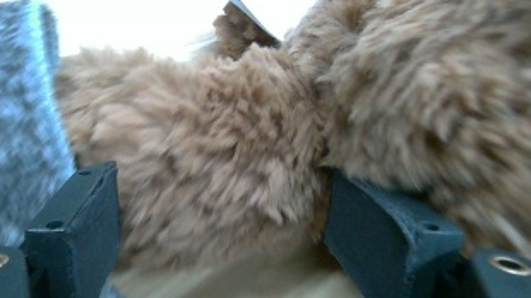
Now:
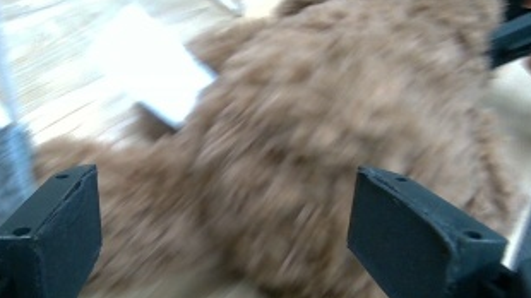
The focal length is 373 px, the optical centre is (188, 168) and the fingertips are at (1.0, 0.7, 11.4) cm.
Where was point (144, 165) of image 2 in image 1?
[222, 82]
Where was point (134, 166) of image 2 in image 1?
[205, 84]
